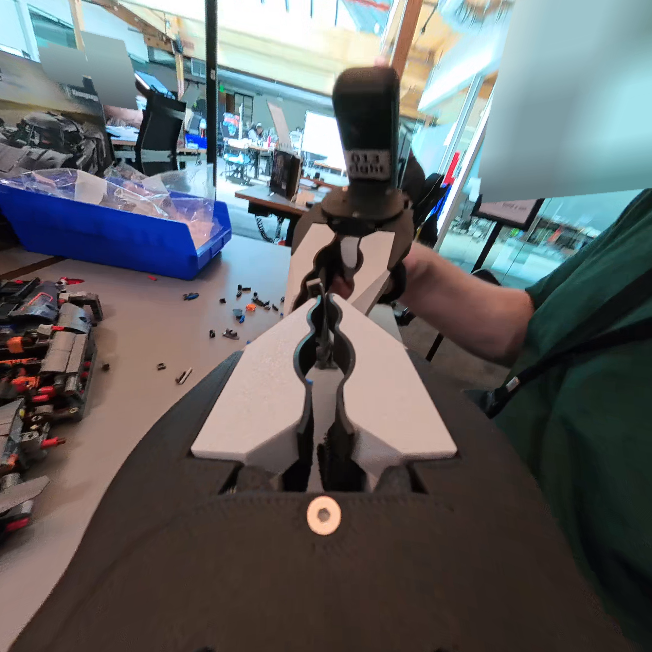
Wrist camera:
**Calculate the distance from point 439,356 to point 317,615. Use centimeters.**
Around 199.2 cm.

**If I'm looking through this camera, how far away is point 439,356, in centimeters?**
Around 186.5 cm.

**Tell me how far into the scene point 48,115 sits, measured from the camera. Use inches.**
Around 18.3 in.

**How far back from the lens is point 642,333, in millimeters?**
Around 195 mm.

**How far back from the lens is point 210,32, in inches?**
Around 46.0 in.

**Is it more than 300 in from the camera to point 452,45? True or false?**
False.

